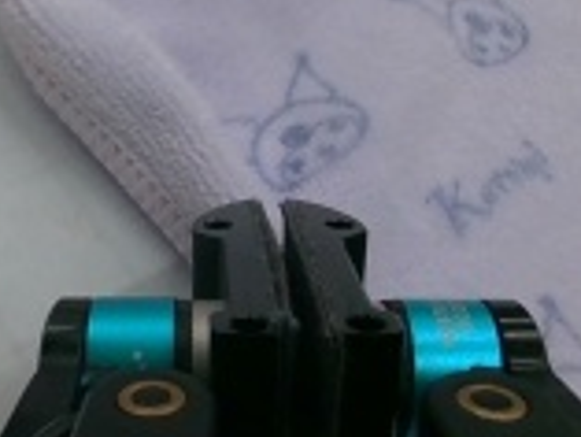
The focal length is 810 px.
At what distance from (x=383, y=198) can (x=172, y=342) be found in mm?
55

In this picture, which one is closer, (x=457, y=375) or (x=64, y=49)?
(x=457, y=375)

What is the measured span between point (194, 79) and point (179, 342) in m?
0.062

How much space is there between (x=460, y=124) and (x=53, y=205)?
0.072 m

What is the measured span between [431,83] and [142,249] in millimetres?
70

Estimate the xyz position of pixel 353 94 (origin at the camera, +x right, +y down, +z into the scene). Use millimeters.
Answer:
(10, -22, 143)

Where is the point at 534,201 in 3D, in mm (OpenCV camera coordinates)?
(39, -3, 137)

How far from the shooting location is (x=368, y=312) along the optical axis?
7.9cm

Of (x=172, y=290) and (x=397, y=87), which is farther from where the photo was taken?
(x=397, y=87)

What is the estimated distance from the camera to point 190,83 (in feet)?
0.418

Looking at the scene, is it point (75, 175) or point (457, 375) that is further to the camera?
point (75, 175)

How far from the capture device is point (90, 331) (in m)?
0.079

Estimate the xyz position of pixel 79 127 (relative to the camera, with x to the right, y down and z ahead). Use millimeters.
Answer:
(-30, -13, 111)

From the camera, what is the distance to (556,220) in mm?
135

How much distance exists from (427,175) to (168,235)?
4.8 cm

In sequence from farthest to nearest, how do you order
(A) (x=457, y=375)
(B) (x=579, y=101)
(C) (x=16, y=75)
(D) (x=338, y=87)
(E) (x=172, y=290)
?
(B) (x=579, y=101) > (D) (x=338, y=87) > (C) (x=16, y=75) > (E) (x=172, y=290) > (A) (x=457, y=375)

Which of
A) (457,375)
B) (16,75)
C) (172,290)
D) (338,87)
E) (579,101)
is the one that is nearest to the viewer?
(457,375)

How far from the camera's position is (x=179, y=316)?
0.080 metres

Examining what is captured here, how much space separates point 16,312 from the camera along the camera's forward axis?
0.346 feet

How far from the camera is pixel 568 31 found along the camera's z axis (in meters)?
0.179

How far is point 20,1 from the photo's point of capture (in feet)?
0.397

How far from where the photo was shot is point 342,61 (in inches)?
5.88
